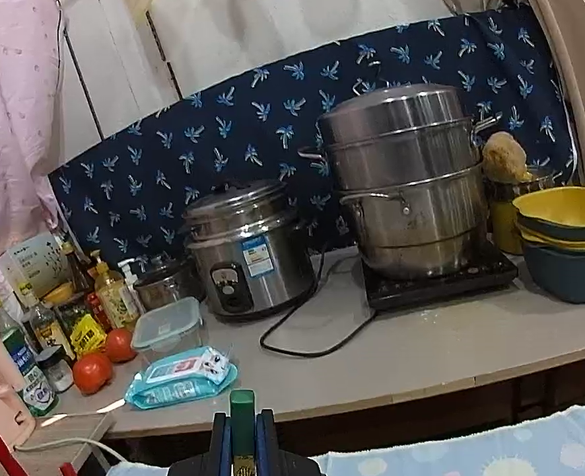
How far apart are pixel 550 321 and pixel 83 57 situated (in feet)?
4.515

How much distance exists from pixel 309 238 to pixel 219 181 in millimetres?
286

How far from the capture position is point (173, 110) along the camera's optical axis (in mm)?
1014

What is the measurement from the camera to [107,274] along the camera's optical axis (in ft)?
3.194

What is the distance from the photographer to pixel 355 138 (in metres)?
0.661

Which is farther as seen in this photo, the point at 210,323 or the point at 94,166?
the point at 94,166

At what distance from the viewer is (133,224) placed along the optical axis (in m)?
1.141

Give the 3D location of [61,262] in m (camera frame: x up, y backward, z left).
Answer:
(-0.047, -1.086, 0.683)

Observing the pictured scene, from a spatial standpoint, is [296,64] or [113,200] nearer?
[296,64]

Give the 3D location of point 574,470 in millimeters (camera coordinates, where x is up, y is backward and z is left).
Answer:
(-216, -303, -308)

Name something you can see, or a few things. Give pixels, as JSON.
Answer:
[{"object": "red chopstick", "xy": [11, 469]}]

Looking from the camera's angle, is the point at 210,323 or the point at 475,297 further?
the point at 210,323

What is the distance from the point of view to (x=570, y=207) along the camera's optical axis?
66.2 cm

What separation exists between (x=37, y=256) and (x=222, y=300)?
61.3 cm

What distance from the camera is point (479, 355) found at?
1.697 feet

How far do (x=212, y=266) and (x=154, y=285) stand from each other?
27.4 cm

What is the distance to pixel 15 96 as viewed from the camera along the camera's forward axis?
3.057ft

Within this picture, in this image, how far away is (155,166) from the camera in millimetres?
1071
